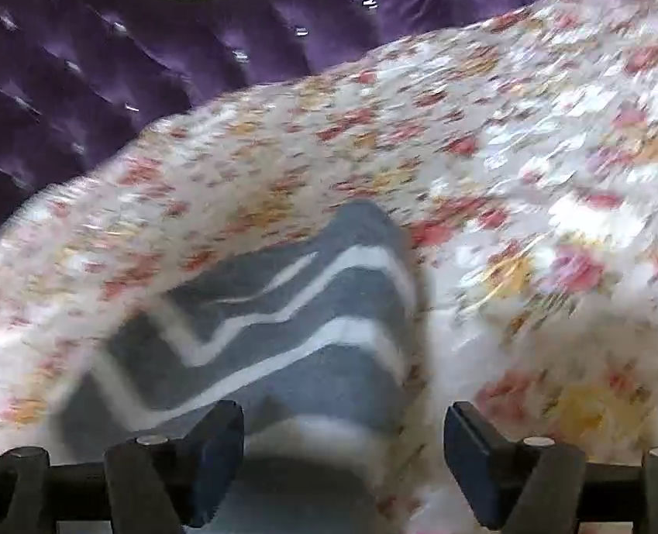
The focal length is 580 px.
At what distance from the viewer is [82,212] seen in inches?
22.92

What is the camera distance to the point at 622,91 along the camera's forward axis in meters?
0.320

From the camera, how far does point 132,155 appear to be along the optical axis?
67.3cm

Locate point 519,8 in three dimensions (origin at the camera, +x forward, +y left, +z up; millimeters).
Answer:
(541, -197, 272)

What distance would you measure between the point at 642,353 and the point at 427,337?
81 millimetres

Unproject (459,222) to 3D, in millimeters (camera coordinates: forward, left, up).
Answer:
(265, -61, 21)

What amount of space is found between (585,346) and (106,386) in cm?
20.4

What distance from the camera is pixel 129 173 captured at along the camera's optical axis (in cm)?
57.5

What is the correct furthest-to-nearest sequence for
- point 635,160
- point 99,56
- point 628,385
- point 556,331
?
1. point 99,56
2. point 635,160
3. point 556,331
4. point 628,385

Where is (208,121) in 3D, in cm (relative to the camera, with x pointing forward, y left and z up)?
(63.8, 13.7, 16.6)

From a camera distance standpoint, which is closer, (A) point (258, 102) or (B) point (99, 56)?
(A) point (258, 102)

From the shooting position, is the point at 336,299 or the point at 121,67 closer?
the point at 336,299

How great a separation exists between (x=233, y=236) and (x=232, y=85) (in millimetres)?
415

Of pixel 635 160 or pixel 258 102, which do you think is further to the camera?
pixel 258 102

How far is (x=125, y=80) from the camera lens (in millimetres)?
745

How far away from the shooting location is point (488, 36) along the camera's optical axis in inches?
20.12

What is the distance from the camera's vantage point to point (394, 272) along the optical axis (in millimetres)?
196

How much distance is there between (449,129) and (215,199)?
0.188 metres

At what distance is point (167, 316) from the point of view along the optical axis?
273 millimetres

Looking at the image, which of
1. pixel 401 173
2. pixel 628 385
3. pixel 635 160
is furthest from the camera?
pixel 401 173

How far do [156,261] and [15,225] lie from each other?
41.3 centimetres

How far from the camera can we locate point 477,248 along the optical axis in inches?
9.61

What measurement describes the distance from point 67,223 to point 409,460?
0.521 metres
